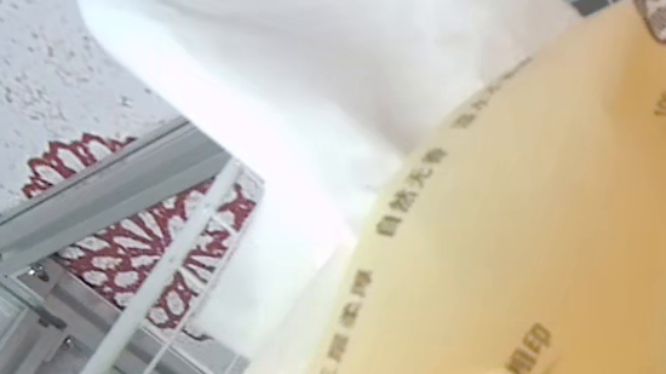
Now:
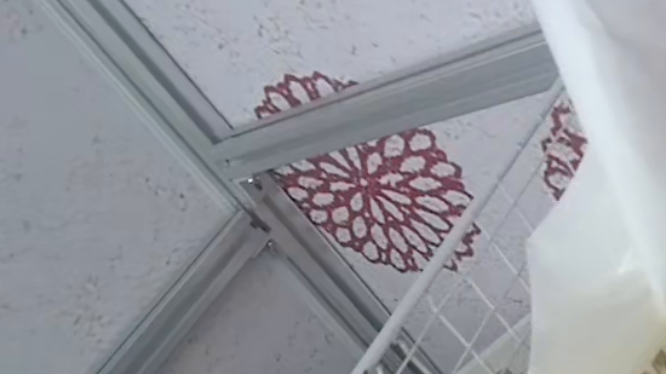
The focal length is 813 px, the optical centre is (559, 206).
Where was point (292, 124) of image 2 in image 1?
[66, 197]
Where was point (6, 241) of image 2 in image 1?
out of view
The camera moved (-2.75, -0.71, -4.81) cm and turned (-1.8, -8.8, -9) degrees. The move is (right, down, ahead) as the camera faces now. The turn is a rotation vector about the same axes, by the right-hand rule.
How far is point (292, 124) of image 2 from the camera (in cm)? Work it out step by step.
Same point in image 1: (66, 197)
Lens distortion: small
With the camera's turn undone = (66, 197) rotated by (1.8, 8.8, 9) degrees = (231, 111)
Shift in x = 231 − 292 = -61 px
Pixels from centre = 231 − 559 = -328 px
Depth = (focal length × move right − pixels from centre × move ahead) / shift = (813 × (-2.75) − (-328) × (-4.81)) / (-61) = (-2235.75 − 1577.68) / (-61) = -3813.43 / (-61) = 62.5 cm
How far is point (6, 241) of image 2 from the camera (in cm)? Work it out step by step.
Same point in image 1: out of view, so can't triangulate
Estimated depth ≈ 58.7 cm
